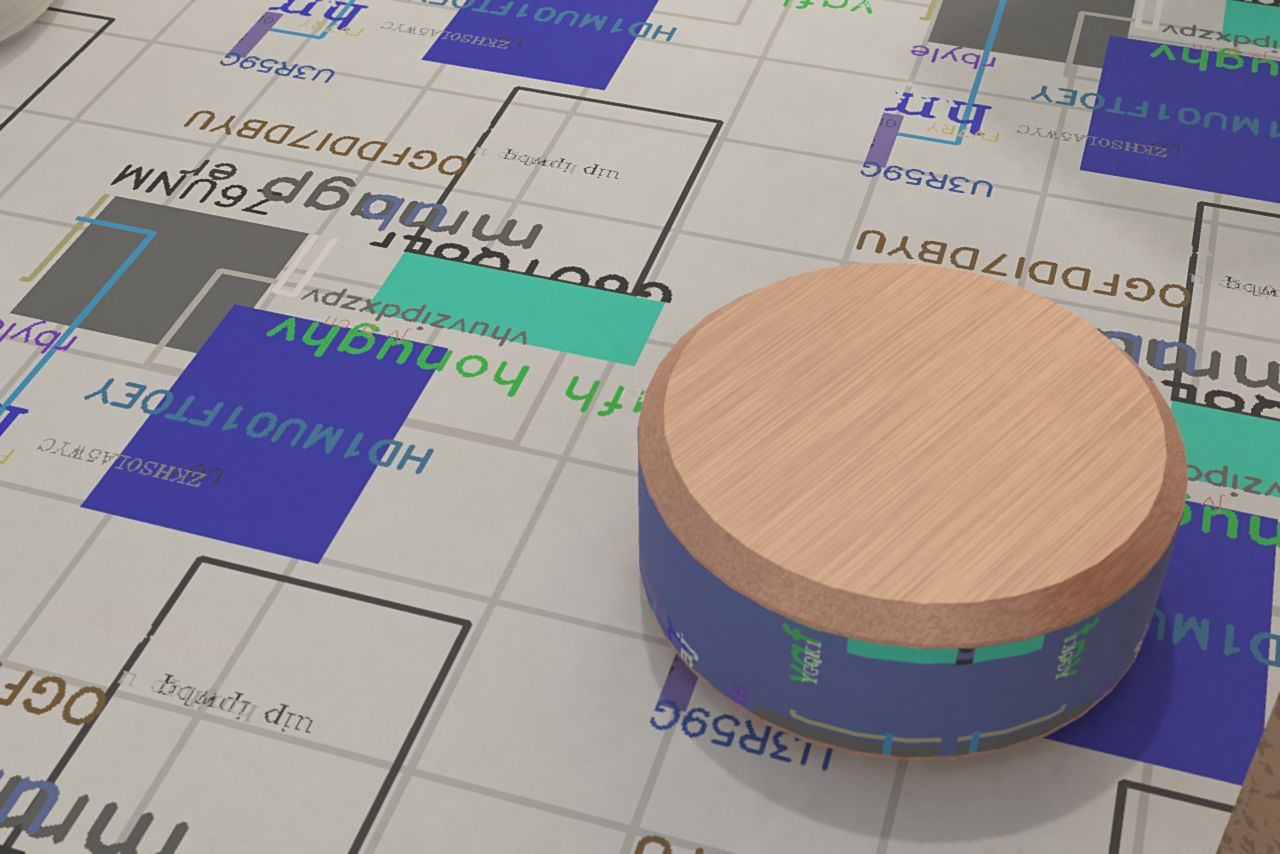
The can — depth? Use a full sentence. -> The can is at a depth of 25.5 centimetres.
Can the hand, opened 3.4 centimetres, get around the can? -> no
